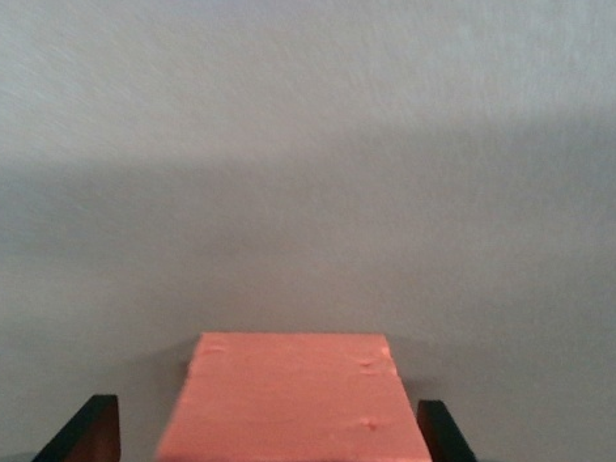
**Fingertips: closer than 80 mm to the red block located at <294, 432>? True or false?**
True

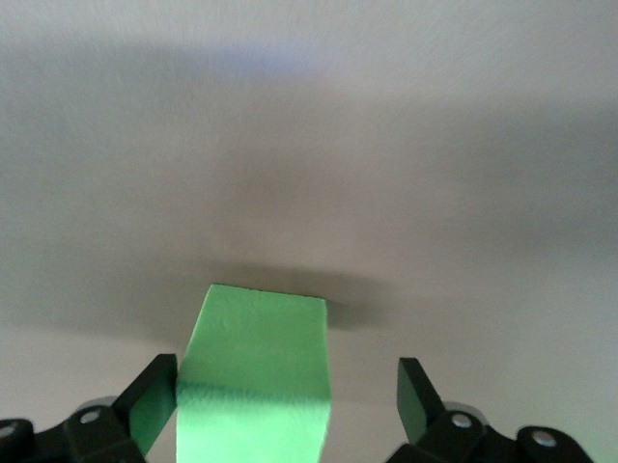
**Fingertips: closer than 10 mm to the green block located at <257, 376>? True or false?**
False

